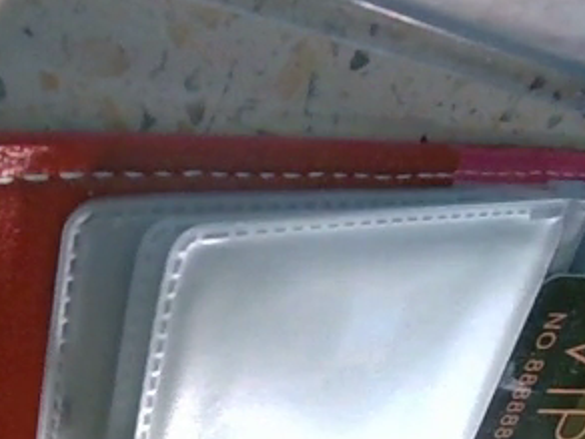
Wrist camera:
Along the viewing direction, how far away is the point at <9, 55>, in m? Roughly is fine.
0.06 meters
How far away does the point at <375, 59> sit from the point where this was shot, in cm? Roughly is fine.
8 centimeters
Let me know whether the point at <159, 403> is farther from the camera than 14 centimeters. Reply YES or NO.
NO
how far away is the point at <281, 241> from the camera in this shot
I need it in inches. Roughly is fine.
3 inches
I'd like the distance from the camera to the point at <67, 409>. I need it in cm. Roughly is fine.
7 centimeters
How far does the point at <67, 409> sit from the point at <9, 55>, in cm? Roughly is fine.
3 centimeters
